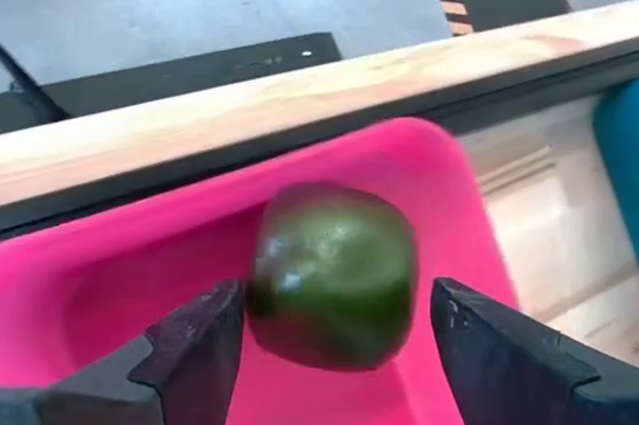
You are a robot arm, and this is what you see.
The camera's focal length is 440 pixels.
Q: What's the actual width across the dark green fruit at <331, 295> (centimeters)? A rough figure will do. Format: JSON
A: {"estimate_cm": 4}
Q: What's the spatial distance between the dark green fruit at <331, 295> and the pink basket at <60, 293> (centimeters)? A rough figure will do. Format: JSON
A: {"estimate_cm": 9}
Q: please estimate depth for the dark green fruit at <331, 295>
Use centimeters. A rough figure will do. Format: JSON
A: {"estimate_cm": 10}
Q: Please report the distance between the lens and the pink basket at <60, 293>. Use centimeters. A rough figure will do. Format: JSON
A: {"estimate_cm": 14}
